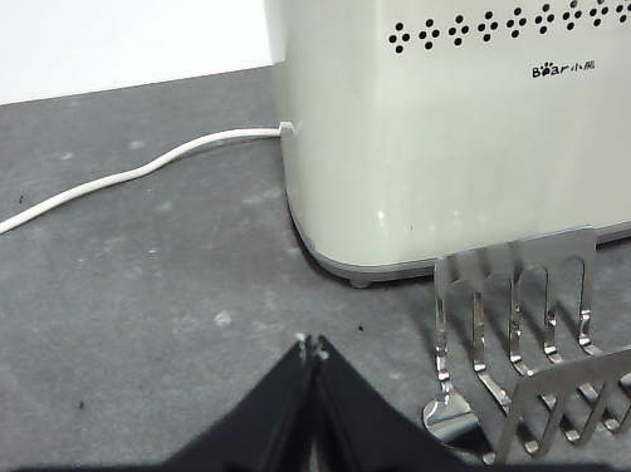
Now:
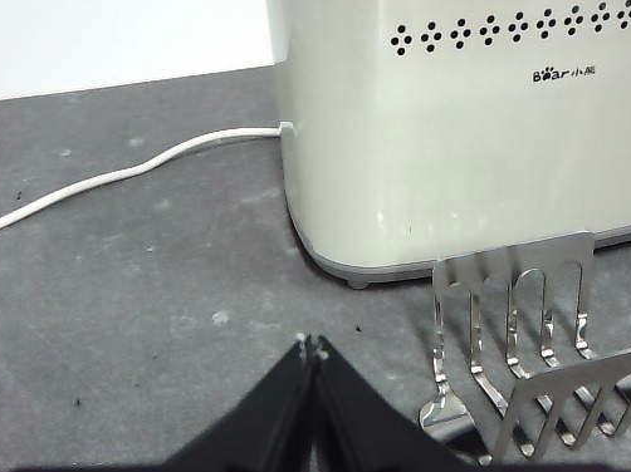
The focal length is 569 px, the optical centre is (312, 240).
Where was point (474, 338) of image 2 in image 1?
[477, 335]
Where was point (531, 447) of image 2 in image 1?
[535, 444]
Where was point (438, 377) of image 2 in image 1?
[441, 375]
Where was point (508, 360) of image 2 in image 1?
[511, 357]
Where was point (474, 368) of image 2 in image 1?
[477, 365]
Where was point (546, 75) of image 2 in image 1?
[545, 71]
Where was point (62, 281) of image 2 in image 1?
[64, 284]
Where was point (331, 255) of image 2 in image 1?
[332, 254]
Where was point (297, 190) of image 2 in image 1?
[297, 189]
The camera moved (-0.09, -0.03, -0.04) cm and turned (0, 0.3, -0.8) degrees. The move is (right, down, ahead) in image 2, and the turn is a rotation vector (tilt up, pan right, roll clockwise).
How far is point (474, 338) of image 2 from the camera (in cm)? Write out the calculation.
Match in image 1: (477, 335)
Lens distortion: small
Without the rotation = (477, 335) rotated by (0, -0.3, 0.8) degrees = (472, 337)
Shift in x = 472 - 474 = -2 px, too small to triangulate
Depth by eye ~ 28.7 cm
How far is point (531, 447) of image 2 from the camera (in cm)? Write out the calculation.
Match in image 1: (535, 444)
Lens distortion: small
Without the rotation = (535, 444) rotated by (0, -0.3, 0.8) degrees = (529, 447)
Shift in x = 529 - 531 = -2 px, too small to triangulate
Depth by eye ~ 24.0 cm
